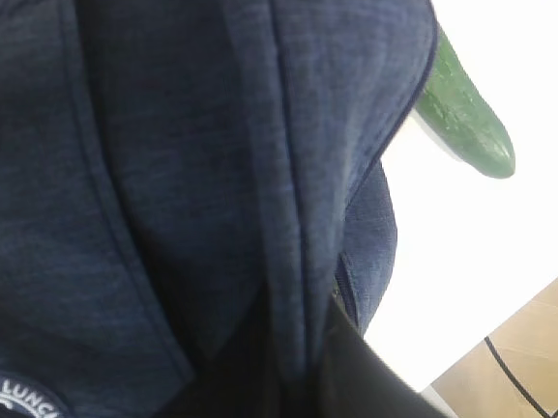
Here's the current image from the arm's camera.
Operator: How far does the surface at column 536, row 209 lie from the point of view of this shot?
Robot: 38.2 cm.
Operator: Can you estimate how far the surface at column 427, row 165 is from the surface at column 554, row 150?
Robot: 12.5 cm.
Operator: What depth would a depth sensor at the camera report for the surface at column 278, row 375?
Robot: 7.9 cm.
Operator: I'm wondering how far the surface at column 188, row 404 is from the surface at column 536, row 209.
Robot: 38.2 cm.
